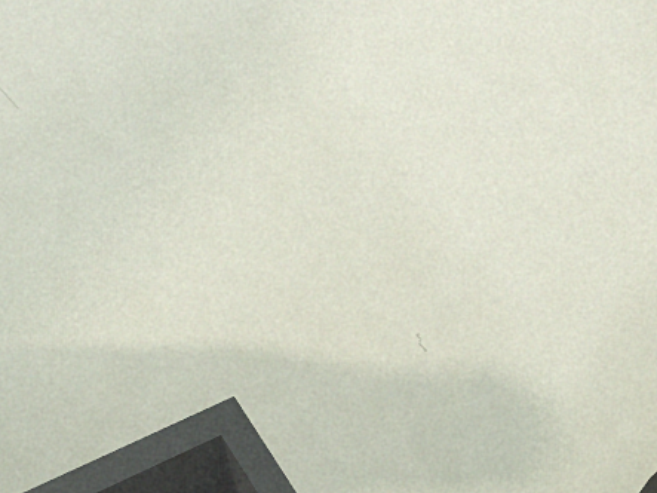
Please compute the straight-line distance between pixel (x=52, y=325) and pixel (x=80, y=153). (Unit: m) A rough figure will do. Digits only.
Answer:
0.05
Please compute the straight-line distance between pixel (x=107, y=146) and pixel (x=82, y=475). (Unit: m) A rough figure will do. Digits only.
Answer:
0.15
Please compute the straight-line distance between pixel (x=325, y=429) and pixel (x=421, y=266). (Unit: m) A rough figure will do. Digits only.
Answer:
0.05
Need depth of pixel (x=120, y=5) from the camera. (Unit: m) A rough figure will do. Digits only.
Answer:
0.56
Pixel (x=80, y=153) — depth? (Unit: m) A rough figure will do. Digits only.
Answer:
0.53
